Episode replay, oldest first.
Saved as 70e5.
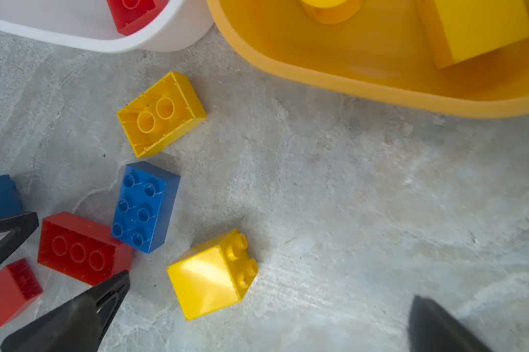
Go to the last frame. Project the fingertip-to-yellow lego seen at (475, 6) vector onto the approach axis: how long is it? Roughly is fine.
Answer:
4 inches
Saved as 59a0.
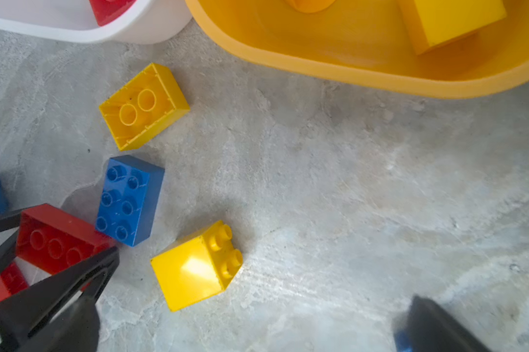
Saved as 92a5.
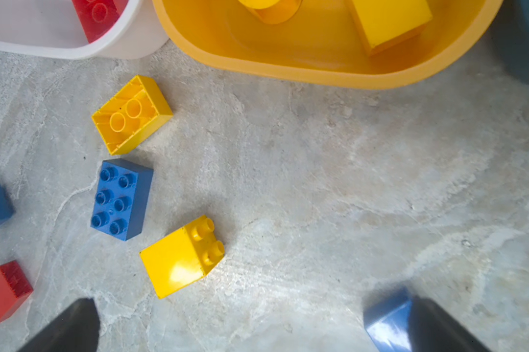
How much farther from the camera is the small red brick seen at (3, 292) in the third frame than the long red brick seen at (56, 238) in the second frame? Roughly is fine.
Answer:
2 inches
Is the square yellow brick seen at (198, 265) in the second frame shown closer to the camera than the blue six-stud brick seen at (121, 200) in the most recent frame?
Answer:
Yes
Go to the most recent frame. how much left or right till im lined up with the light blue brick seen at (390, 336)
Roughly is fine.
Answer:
3 inches to the right
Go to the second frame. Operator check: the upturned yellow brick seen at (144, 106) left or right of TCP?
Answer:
Left
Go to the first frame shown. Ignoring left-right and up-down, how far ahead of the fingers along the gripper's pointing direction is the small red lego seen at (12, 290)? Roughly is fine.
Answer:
5 inches
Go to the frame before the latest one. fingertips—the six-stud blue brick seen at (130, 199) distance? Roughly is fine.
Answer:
6 inches
